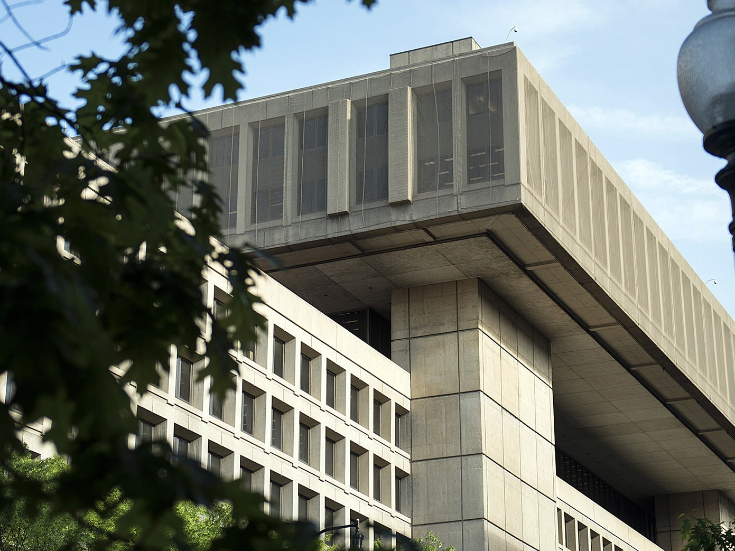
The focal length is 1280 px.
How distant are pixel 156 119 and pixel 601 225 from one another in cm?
5845

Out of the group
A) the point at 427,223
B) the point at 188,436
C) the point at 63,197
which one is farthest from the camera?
the point at 427,223

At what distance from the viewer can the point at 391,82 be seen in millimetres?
57910

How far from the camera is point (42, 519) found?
23502 mm

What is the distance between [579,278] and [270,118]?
16.1 meters

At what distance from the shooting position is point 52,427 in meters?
3.61

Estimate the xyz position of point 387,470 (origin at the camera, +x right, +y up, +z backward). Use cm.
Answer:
(87, -851, -5592)

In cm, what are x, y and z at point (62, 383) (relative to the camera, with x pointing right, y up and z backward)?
(-84, -30, -350)

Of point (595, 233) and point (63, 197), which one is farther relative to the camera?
point (595, 233)

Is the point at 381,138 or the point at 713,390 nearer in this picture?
the point at 381,138

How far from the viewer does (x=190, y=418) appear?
45.3 m

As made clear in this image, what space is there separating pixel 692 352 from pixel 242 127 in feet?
96.3

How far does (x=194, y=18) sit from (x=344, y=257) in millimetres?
52692

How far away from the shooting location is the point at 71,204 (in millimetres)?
4516

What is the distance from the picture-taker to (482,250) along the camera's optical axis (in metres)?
56.0

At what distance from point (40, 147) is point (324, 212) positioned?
50.6 metres

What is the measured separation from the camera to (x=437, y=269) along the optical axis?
190 feet

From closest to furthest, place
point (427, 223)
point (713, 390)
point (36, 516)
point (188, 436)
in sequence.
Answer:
point (36, 516), point (188, 436), point (427, 223), point (713, 390)

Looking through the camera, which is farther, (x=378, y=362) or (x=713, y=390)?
(x=713, y=390)

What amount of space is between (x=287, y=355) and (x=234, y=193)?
12.0m

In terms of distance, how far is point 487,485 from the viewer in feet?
181

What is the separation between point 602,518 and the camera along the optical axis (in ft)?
243

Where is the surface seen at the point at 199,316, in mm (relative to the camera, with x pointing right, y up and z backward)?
(-650, -158, -4963)
